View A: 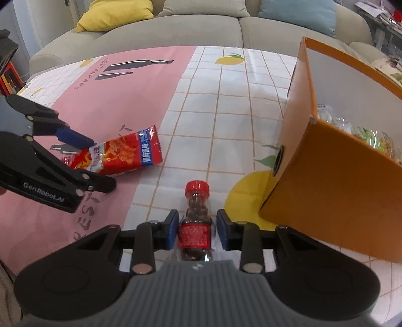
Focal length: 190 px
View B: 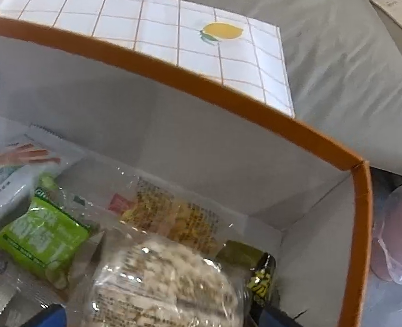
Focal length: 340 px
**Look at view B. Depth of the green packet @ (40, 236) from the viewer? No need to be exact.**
Roughly 7 inches

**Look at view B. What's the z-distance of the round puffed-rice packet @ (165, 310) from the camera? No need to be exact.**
Roughly 5 inches

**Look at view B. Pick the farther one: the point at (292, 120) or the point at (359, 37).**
The point at (359, 37)

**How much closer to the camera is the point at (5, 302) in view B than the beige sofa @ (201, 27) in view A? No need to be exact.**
14 inches

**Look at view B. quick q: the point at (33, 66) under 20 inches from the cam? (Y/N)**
Y

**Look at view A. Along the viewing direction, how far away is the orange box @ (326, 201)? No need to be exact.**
Roughly 4 inches

